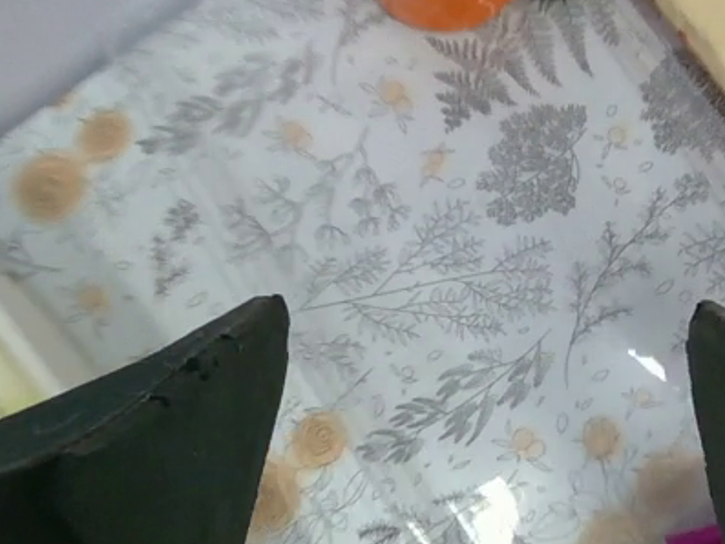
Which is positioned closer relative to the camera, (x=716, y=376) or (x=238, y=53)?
(x=716, y=376)

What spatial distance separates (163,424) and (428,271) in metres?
0.32

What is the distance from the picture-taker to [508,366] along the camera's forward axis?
1.315 ft

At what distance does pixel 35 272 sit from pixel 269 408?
34.9 cm

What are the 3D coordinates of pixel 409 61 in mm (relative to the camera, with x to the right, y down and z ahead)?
(26, -114, 422)

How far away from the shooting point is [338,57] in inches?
16.93

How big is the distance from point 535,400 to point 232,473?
29.3cm

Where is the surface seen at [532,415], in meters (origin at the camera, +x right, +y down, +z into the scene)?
(0.087, 0.073, 0.397)

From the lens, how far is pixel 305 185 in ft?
1.41

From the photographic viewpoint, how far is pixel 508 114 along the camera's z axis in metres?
0.41

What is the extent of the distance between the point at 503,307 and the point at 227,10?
0.23 meters

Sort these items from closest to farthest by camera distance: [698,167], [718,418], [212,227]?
[718,418] < [698,167] < [212,227]

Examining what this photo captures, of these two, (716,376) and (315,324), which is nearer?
(716,376)

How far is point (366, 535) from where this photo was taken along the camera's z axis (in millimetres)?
411

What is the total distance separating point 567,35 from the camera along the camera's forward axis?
40.5 centimetres

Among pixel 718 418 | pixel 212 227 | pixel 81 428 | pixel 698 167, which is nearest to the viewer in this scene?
pixel 81 428

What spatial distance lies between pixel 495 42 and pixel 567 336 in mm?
162

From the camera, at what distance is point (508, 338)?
15.80 inches

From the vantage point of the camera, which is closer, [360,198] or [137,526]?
[137,526]

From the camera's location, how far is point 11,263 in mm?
460

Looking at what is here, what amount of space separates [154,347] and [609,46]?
11.42 inches

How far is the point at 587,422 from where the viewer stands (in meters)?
0.39

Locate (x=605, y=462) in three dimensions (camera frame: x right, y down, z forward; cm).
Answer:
(12.2, 9.6, 38.8)
